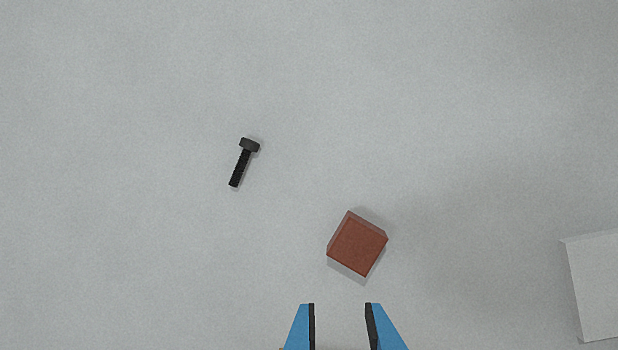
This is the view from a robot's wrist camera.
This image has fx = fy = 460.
What's the depth of the bolt at pixel column 243, row 160 in this frame? The range from the camera to the bolt at pixel column 243, row 160 is 26.1 centimeters.
how far is it the bolt at pixel column 243, row 160 to the block at pixel column 356, row 243 Measured in 3D, the distance from the bolt at pixel column 243, row 160 to the block at pixel column 356, row 243 is 7.9 centimeters.
Say the depth of the spot at column 116, row 149. The camera is separated from the spot at column 116, row 149 by 27.4 centimeters.
What's the camera depth reading for the block at pixel column 356, row 243? The range from the camera to the block at pixel column 356, row 243 is 24.5 centimeters.
Find the distance between the spot at column 28, row 128 and the spot at column 130, row 181. The actual distance between the spot at column 28, row 128 and the spot at column 130, row 181 is close to 6.9 centimeters.
What's the depth to the spot at column 28, row 128? The range from the camera to the spot at column 28, row 128 is 27.7 centimeters.
Check: the spot at column 532, row 131 nearer than 64 centimeters to camera? Answer yes or no. Yes
